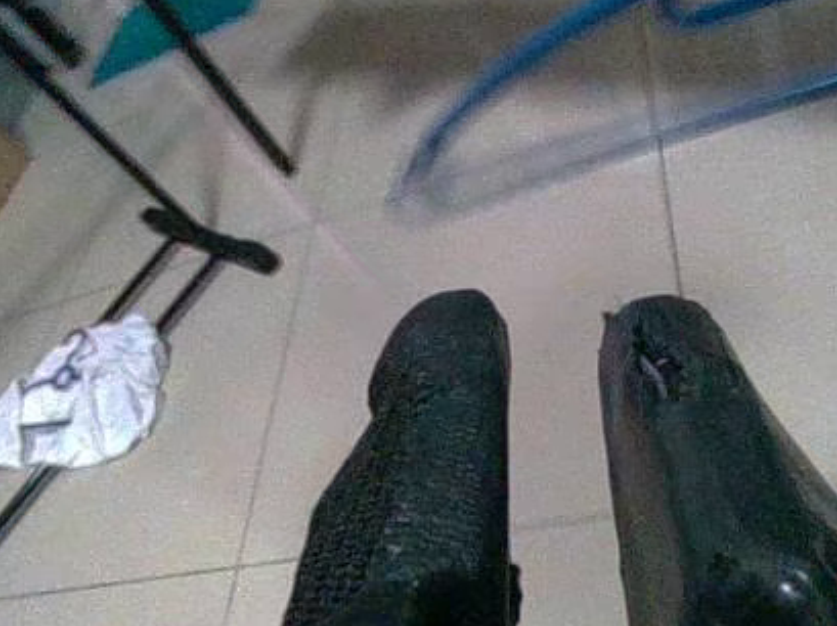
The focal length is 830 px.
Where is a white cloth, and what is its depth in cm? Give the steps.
Pixel: (84, 408)
Edge pixels: (9, 468), (163, 339)
Apparent size = sqrt((163 - 9)^2 + (468 - 339)^2) = 201 px
Physical size: about 27.1 cm
Depth = focal length * physical size / apparent size = 830 * 27.1 / 201 = 111.9 cm
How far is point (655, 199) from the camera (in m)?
0.987
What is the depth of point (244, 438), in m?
1.023
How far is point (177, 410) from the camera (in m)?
1.100
